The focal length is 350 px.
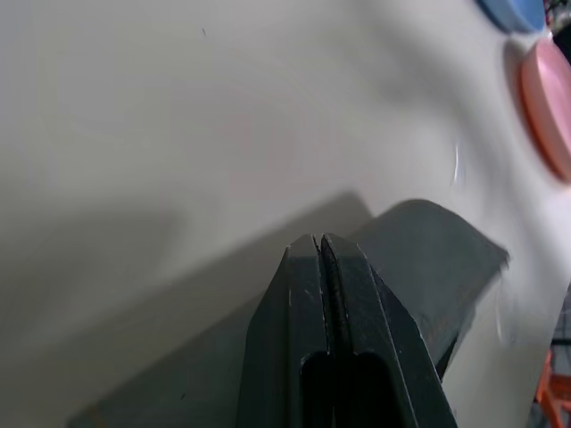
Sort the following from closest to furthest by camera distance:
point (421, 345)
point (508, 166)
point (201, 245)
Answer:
point (421, 345)
point (201, 245)
point (508, 166)

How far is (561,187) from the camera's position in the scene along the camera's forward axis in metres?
0.38

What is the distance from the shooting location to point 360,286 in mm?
70

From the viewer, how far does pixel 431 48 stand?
11.02 inches

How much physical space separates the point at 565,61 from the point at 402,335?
546 mm

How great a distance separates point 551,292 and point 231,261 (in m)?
0.30

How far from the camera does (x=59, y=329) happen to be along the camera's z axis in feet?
0.30

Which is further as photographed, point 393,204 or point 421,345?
point 393,204

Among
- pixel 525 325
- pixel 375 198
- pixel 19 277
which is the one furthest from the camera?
pixel 525 325

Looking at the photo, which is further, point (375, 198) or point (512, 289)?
point (512, 289)

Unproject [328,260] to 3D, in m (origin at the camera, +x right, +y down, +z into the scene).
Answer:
(0.010, 0.010, 0.080)

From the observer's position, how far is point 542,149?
0.37m

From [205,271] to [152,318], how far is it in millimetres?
23

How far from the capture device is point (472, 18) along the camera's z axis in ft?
1.16

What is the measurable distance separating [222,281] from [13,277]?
5.9 centimetres

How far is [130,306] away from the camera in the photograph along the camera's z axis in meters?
0.10

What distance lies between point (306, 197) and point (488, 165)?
0.20 meters

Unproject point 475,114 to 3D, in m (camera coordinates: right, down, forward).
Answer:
(0.163, -0.086, 0.297)

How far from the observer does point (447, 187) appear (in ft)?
0.75

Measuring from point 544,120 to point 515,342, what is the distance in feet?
0.85

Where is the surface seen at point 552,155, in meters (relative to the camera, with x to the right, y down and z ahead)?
(0.280, -0.063, 0.363)

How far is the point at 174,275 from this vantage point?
11.4 cm

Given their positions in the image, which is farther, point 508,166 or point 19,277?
point 508,166
